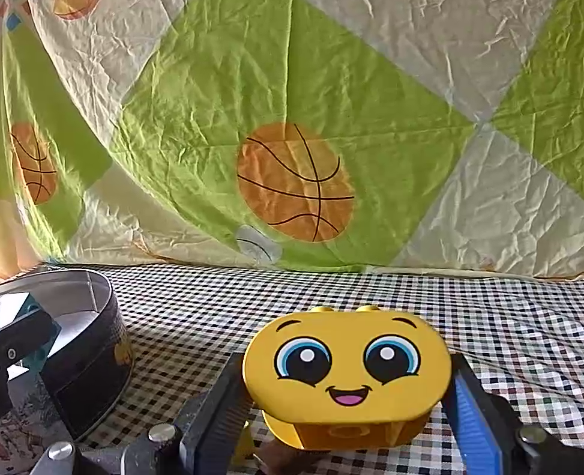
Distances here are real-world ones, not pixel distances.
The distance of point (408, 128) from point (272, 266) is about 27.1 cm.
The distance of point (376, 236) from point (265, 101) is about 22.6 cm.
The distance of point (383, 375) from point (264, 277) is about 41.8 cm.
